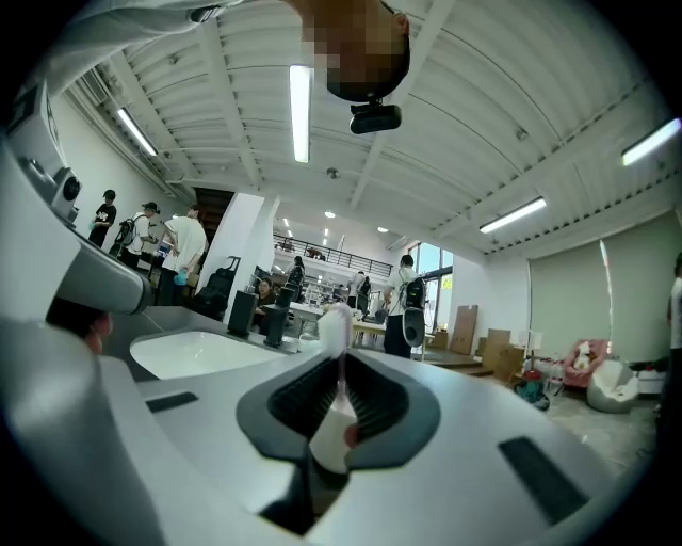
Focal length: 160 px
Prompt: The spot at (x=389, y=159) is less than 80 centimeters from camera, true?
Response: no

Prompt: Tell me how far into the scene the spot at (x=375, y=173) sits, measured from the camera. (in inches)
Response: approximately 81.9 inches

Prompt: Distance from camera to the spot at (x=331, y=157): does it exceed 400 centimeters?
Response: no

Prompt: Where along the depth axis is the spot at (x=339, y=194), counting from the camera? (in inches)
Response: approximately 104.9 inches

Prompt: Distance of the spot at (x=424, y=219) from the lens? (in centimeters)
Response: approximately 292.8 centimeters

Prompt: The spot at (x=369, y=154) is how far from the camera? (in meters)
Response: approximately 1.751 meters

